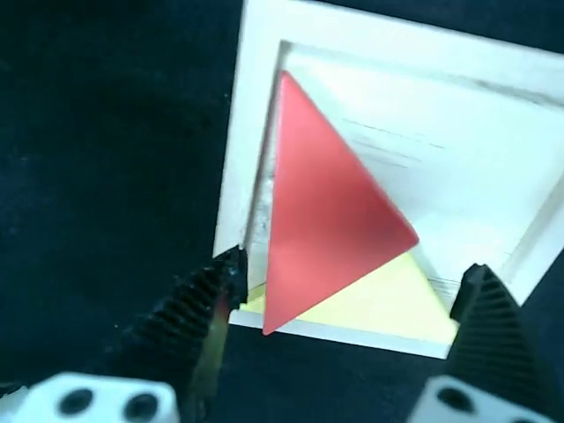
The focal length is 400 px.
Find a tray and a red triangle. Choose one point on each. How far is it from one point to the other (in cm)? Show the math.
Tray: pixel (256, 106), depth ≈ 13.2 cm
Red triangle: pixel (326, 221), depth ≈ 14.6 cm
Gap across the image ≈ 4.6 cm
Depth gap = 14.6 - 13.2 = 1.4 cm
Distance = √(gap across the image² + depth gap²) = √(4.6² + 1.4²) = 4.8 cm
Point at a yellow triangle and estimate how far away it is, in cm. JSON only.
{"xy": [379, 304], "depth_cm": 17.7}
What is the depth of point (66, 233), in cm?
16.0
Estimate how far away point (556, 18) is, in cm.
11.9
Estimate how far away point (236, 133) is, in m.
0.14
